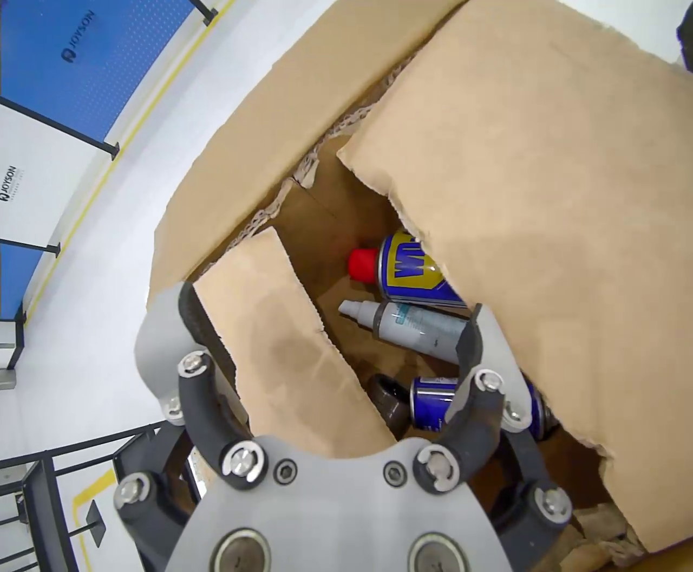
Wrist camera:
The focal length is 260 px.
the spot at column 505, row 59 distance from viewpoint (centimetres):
11
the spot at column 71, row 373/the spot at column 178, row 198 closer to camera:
spot at column 178, row 198
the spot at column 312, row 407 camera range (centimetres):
13
